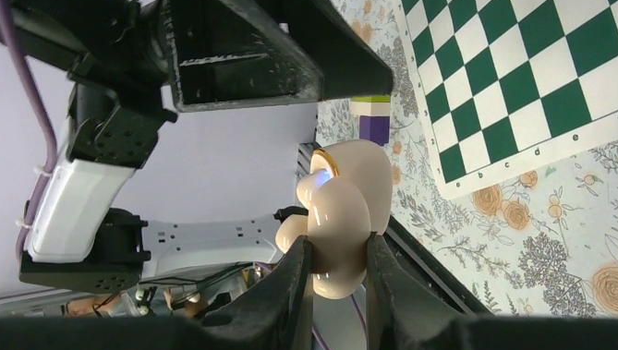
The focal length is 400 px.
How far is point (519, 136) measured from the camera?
357mm

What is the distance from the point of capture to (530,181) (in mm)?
351

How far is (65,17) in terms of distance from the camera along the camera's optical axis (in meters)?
0.25

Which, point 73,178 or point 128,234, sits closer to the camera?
point 73,178

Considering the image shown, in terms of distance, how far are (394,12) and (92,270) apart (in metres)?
0.49

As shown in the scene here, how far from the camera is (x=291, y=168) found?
961mm

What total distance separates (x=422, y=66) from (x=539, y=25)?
0.17 metres

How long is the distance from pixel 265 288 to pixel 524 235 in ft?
1.13

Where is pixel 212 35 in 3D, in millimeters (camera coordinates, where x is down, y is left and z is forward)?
(-71, 49, 210)

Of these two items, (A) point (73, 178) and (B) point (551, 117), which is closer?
(B) point (551, 117)

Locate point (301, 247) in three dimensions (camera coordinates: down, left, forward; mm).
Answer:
(24, 2, 130)

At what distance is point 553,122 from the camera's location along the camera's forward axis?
0.32m

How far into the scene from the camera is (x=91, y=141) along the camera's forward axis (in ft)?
1.06

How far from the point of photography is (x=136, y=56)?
11.20 inches

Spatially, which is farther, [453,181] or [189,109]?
[453,181]

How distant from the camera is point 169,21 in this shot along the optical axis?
20.5 centimetres

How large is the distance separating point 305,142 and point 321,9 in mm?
714

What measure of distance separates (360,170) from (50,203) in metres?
0.35

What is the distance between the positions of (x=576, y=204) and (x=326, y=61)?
0.793 feet

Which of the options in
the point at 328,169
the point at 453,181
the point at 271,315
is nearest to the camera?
the point at 271,315

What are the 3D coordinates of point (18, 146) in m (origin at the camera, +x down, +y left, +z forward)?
(-0.050, 0.513, 0.748)

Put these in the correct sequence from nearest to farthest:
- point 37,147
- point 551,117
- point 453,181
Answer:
point 551,117 < point 453,181 < point 37,147

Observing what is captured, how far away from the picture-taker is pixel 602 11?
280mm
